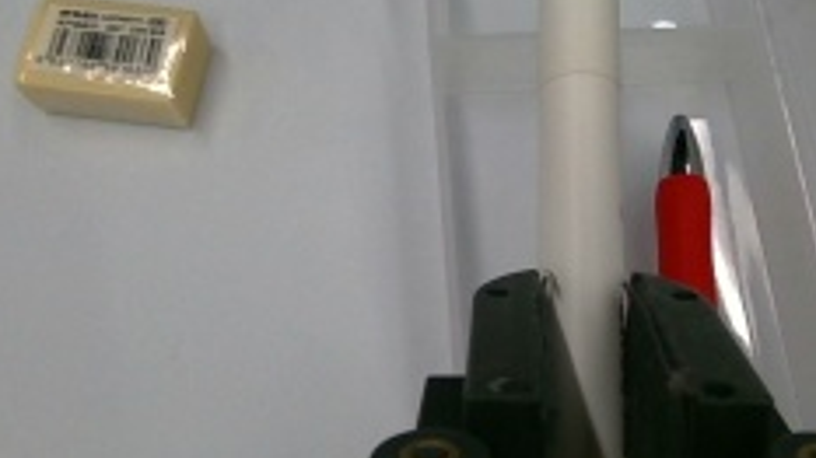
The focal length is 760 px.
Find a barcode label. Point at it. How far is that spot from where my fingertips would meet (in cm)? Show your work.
Where the fingertips would meet: at (567, 323), depth ≈ 11.2 cm
Barcode label: at (113, 43), depth ≈ 15.7 cm
Ahead = object depth - fingertip depth = 15.7 - 11.2 = 4.5 cm
Right of the fingertips ≈ -9.0 cm
Down from the fingertips ≈ -5.5 cm
Total distance = √(ahead² + right² + down²) = √(4.5² + (-9.0)² + (-5.5)²) = 11.5 cm
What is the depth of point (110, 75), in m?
0.155
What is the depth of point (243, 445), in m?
0.146
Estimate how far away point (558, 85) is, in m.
0.095
